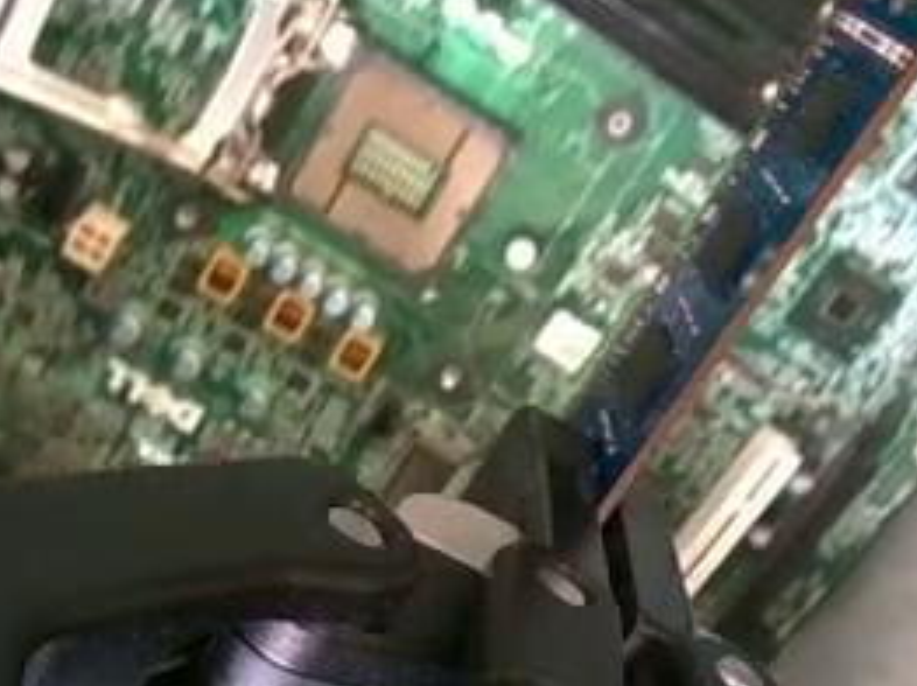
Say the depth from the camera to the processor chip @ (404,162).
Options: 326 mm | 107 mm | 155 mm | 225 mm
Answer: 326 mm
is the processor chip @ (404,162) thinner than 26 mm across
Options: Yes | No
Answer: No
